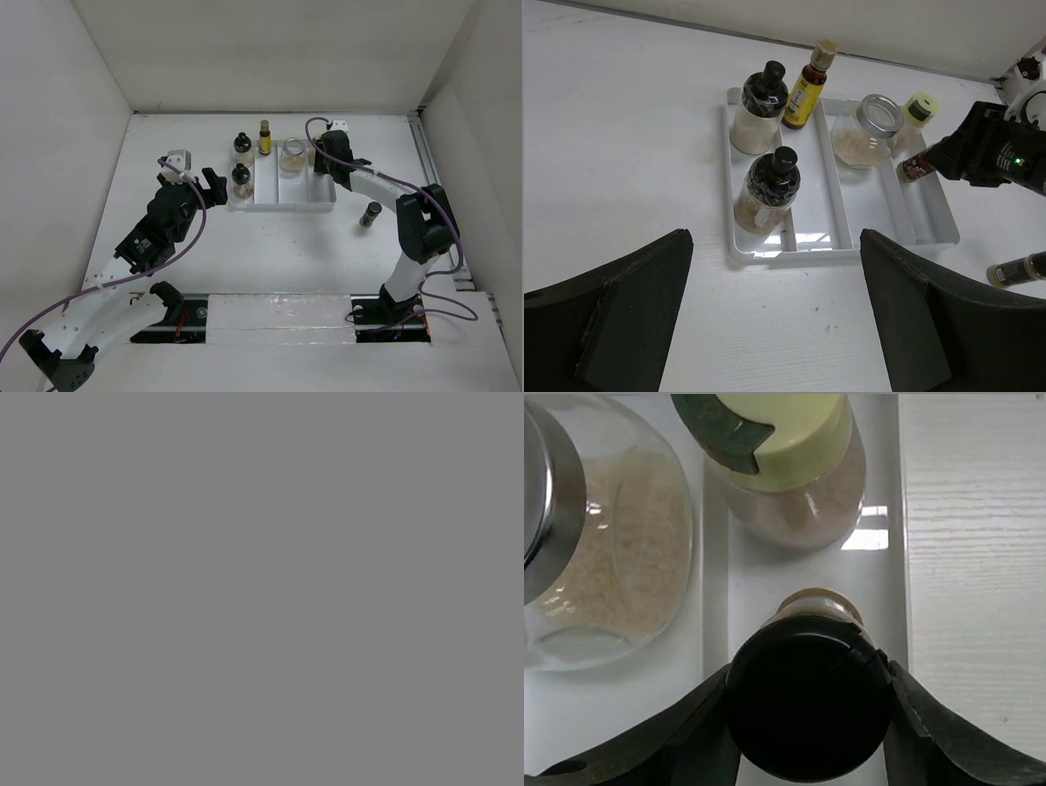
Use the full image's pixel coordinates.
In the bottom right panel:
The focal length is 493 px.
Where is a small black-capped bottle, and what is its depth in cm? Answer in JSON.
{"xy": [804, 712], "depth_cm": 12.0}
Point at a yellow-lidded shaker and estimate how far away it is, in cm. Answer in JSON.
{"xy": [766, 419], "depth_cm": 12.4}
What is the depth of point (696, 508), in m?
0.229
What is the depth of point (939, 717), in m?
0.097
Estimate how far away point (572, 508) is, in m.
0.131
